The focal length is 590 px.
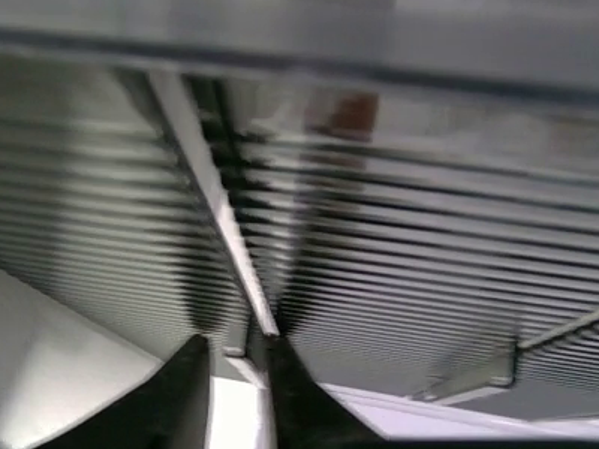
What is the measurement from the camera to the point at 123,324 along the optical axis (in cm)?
16.6

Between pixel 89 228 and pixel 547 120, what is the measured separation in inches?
2.66

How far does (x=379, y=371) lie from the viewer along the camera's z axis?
6.86 inches

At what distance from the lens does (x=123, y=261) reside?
0.105 m

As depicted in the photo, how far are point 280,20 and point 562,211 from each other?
3.8cm

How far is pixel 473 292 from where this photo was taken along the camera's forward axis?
0.095 m

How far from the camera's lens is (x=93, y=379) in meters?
0.175

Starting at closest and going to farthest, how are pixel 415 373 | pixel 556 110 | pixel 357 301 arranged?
pixel 556 110 → pixel 357 301 → pixel 415 373

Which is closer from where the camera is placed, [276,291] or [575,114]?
[575,114]

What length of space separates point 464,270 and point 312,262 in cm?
2.3

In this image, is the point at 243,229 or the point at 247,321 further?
the point at 247,321

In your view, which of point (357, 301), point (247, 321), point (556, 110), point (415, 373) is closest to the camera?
point (556, 110)

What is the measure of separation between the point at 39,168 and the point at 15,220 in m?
0.024

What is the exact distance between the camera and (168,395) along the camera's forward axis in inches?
3.77

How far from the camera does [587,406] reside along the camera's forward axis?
6.68 inches

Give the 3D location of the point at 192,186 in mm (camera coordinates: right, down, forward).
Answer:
(-13, -5, 73)

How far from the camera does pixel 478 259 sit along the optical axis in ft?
0.271

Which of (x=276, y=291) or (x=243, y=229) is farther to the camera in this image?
(x=276, y=291)

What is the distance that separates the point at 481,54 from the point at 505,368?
9.6cm

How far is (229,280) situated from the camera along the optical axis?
0.342 feet

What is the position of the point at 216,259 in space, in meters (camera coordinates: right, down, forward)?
(-0.014, 0.006, 0.095)

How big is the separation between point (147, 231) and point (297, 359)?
1.81 inches

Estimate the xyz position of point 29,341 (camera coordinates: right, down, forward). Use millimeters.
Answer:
(-65, 28, 135)
